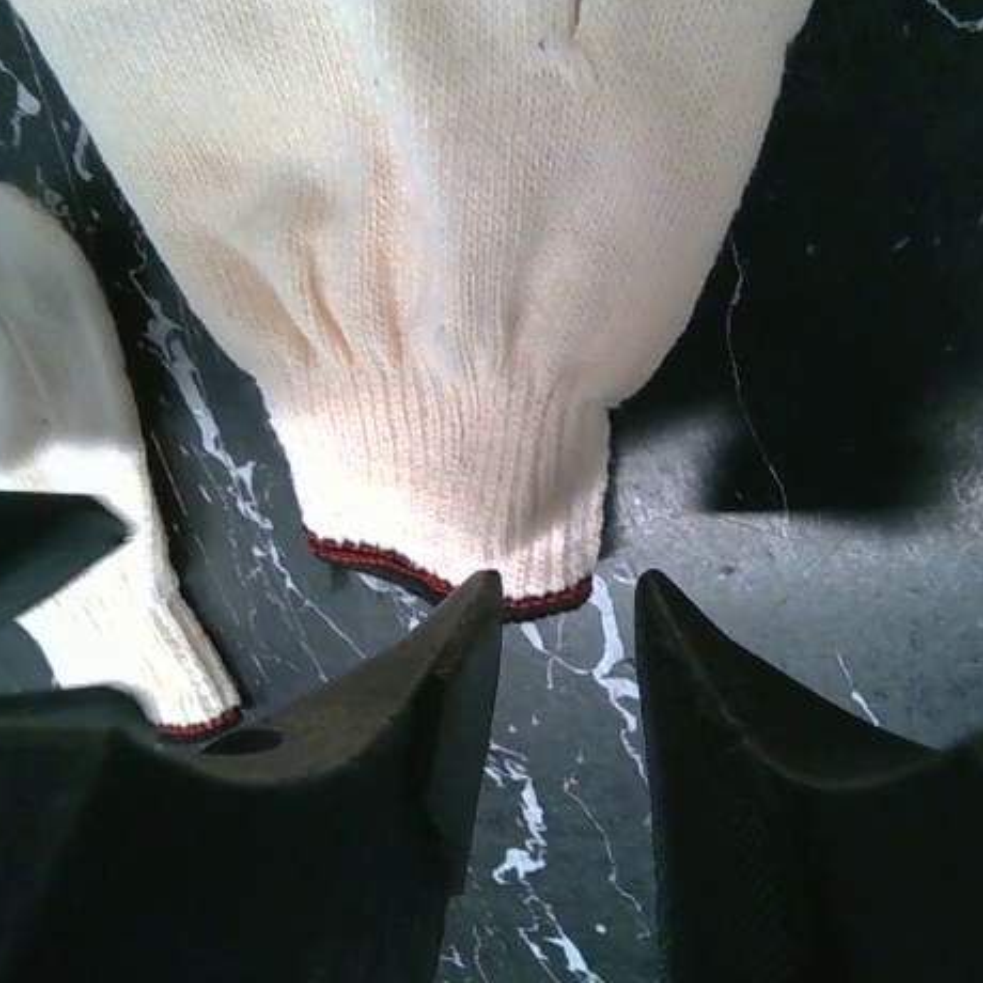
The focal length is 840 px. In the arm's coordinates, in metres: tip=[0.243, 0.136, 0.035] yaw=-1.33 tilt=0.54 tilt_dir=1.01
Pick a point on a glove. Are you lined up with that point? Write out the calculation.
Glove: at (437, 186)
Where the gripper would land: (606, 538)
Gap right in the picture: about -0.023 m
Gap up in the picture: about 0.066 m
Picture right, in the arm's axes = (cos(yaw), sin(yaw)) = (cos(-1.33), sin(-1.33)) = (0.238, -0.971)
Picture up, in the arm's axes = (-sin(yaw), cos(yaw)) = (0.971, 0.238)
Move = gap right * picture right + gap up * picture up = -0.023 * (0.238, -0.971) + 0.066 * (0.971, 0.238) = (0.059, 0.038) m
Target = tip + move = (0.243, 0.136) + (0.059, 0.038) = (0.302, 0.174) m
Length of the move = sqrt(0.059^2 + 0.038^2) = 0.070 m
Lined up (within 0.02 m)? 0.070 >= 0.02, so no
